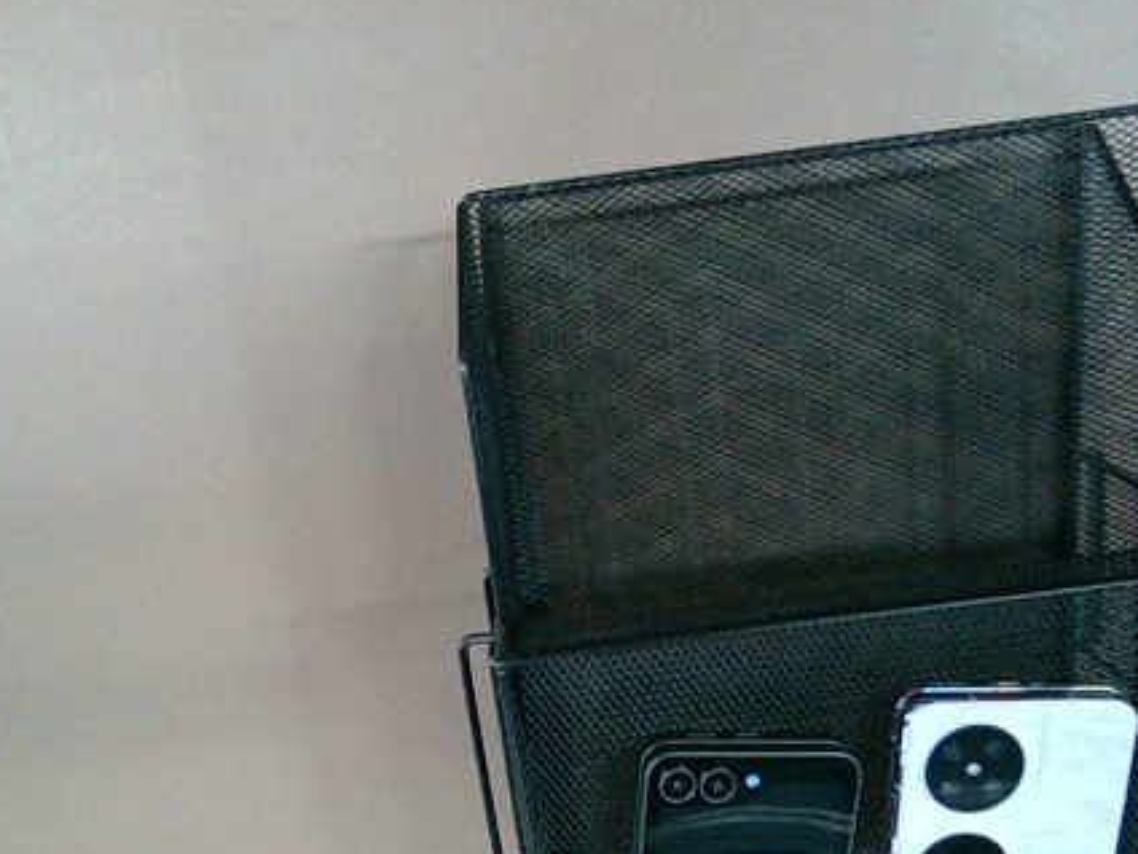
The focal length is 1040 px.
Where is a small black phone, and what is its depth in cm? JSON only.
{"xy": [742, 849], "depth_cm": 34.0}
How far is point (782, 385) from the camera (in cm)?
44.0
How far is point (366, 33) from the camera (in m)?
0.402
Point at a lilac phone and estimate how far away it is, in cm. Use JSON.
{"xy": [1010, 809], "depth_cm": 33.9}
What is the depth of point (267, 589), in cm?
46.9
